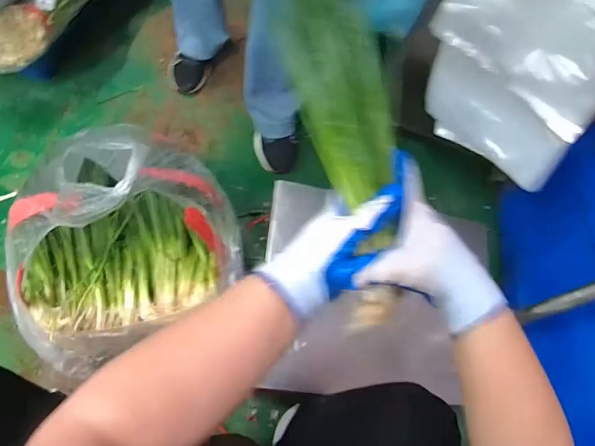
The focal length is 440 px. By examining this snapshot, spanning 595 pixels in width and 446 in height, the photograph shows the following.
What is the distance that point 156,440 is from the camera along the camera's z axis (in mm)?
255

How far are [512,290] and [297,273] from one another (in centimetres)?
110.0

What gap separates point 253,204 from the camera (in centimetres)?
105.1

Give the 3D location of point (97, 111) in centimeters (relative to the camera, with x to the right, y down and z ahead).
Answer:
(-49.8, -29.0, 99.8)

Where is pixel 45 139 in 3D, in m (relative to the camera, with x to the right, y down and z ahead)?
(-0.619, -0.217, 0.943)

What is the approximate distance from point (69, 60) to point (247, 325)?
106.3 cm

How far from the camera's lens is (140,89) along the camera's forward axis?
103.9 centimetres

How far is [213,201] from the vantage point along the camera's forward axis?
768 mm

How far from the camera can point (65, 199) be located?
0.58 m

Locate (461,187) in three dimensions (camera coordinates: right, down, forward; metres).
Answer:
(0.514, -0.110, 1.286)

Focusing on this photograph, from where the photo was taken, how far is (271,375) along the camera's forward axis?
2.977 feet

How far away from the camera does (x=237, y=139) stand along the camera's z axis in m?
1.10

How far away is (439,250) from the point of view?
37.2 centimetres

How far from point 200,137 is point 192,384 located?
0.87 metres

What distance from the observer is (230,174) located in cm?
106.9

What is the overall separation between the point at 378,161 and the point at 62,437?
34.5 centimetres

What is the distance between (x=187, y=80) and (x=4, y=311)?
73.8 cm
